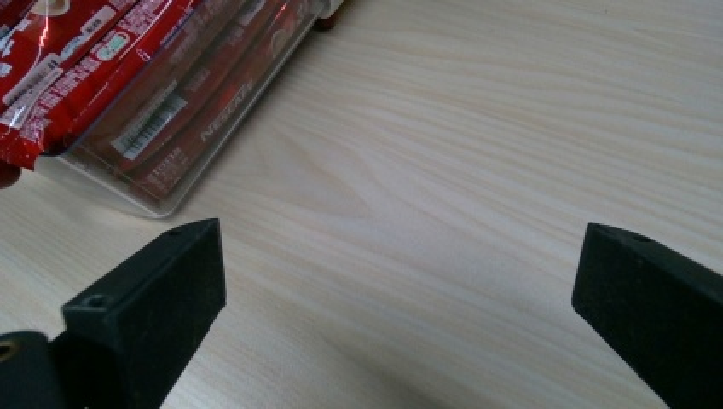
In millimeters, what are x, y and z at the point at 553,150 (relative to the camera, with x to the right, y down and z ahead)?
(95, -26, 183)

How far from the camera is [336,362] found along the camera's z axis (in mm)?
139

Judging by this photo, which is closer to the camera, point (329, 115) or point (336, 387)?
point (336, 387)

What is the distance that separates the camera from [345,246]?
6.38 inches

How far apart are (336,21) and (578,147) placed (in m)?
0.164

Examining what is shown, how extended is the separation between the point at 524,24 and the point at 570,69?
45 mm

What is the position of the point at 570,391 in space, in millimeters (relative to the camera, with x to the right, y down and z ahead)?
(75, 67, 132)

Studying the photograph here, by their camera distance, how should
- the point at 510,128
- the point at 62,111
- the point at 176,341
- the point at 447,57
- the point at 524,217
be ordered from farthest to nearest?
the point at 447,57
the point at 510,128
the point at 524,217
the point at 62,111
the point at 176,341

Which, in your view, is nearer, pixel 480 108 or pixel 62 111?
pixel 62 111

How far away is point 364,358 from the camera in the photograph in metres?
0.140

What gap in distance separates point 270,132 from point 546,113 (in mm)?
146

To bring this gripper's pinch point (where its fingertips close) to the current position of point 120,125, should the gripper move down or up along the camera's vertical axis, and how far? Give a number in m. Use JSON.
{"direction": "up", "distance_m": 0.034}

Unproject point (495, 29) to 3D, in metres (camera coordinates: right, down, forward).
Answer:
(0.084, -0.109, 0.230)

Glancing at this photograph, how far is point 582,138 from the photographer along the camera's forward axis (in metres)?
0.186

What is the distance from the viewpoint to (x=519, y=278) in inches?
6.00

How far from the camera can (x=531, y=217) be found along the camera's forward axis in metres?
0.166

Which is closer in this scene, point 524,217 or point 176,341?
point 176,341

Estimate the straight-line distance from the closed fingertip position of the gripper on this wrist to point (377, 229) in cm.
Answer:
5.3

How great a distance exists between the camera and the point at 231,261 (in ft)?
0.527

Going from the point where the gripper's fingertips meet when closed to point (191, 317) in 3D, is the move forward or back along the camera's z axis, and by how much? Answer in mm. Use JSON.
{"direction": "back", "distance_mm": 39}

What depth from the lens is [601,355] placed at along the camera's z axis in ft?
0.450

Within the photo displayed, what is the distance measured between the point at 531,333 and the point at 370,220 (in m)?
0.079

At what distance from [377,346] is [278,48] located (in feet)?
0.492

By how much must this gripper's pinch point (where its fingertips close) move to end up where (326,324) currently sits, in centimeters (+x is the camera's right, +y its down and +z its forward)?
(-2.2, 4.1, 3.4)

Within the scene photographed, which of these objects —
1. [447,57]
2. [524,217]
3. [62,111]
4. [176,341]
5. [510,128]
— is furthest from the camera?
[447,57]

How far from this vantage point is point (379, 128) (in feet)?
0.637

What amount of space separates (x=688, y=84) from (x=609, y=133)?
62 millimetres
